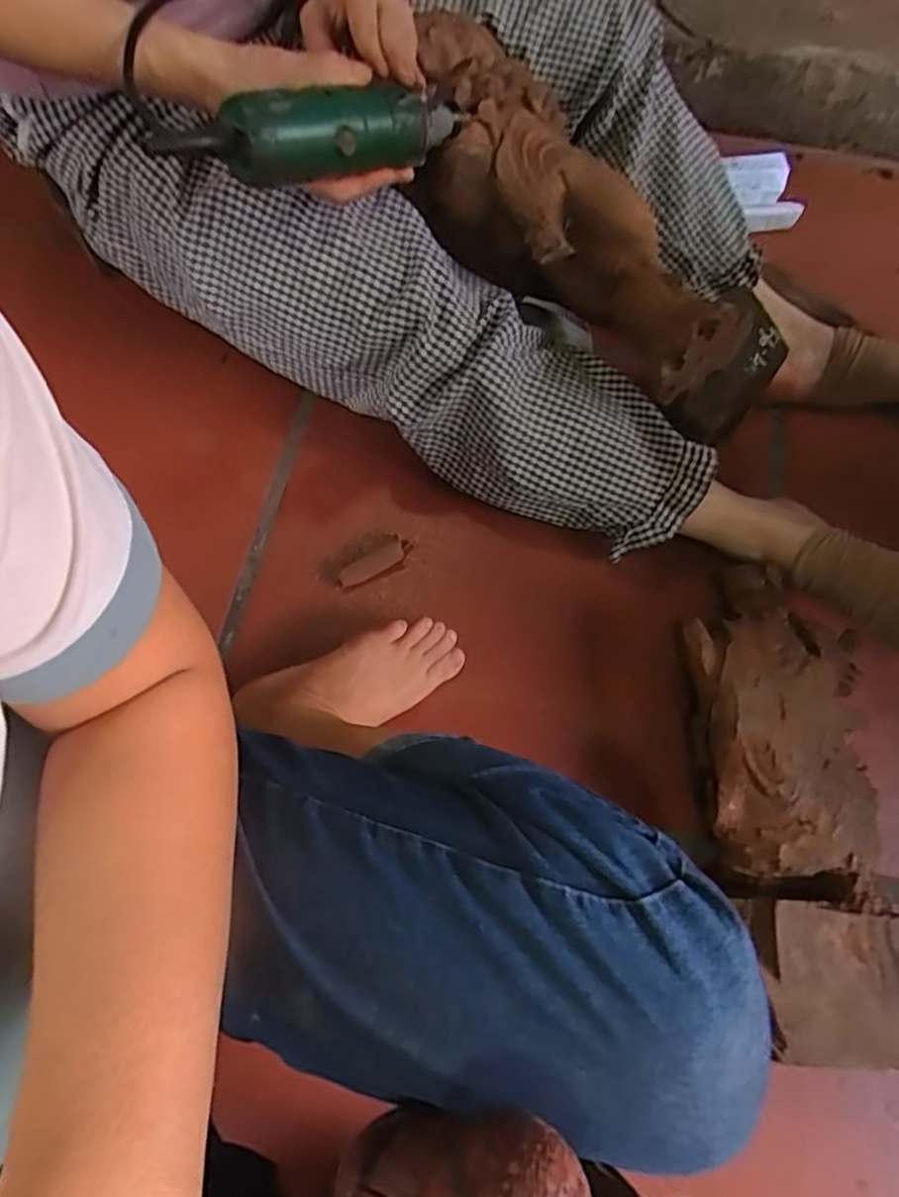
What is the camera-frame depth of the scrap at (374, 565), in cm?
61.3
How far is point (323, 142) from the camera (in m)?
0.412
